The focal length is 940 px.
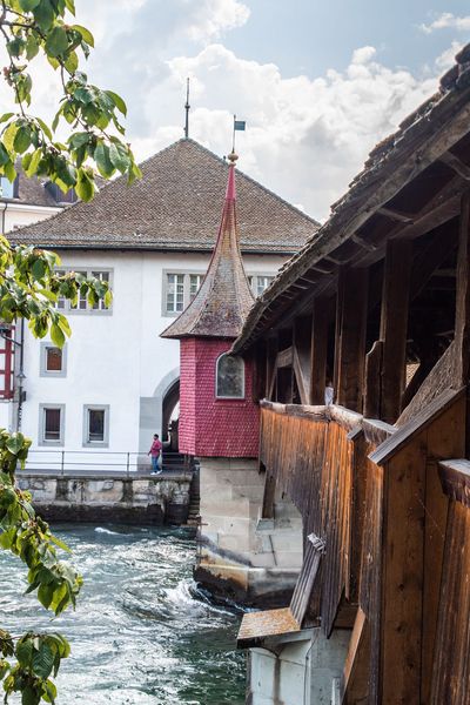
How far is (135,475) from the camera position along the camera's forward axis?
23.2m

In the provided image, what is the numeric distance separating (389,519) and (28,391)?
74.0 ft

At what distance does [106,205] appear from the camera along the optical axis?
26.1 m

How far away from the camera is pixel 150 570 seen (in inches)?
647

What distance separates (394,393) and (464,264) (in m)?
1.29

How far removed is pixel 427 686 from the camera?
321 centimetres

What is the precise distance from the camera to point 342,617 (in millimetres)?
5996

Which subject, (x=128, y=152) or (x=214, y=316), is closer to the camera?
(x=128, y=152)

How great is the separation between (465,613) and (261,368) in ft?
39.9

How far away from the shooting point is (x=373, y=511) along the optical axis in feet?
11.9

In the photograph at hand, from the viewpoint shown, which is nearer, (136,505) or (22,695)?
(22,695)

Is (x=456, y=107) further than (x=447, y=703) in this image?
No

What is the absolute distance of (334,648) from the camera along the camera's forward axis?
6.84 metres

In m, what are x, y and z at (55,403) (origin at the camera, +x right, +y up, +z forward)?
(-4.76, -1.36, 24.86)

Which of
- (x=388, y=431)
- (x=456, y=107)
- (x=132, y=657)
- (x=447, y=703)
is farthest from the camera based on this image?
(x=132, y=657)

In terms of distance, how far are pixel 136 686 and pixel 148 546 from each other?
882 cm

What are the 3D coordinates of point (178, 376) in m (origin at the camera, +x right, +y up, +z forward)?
(-1.50, -0.63, 24.64)

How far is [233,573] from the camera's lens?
14.3 meters

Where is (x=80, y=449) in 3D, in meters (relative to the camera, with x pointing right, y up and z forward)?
(-4.06, -2.55, 24.61)

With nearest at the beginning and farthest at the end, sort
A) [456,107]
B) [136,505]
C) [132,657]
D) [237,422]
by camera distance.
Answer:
1. [456,107]
2. [132,657]
3. [237,422]
4. [136,505]

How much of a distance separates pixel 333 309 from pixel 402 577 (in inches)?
180

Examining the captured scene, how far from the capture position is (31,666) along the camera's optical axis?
2344 millimetres

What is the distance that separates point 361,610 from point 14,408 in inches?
855
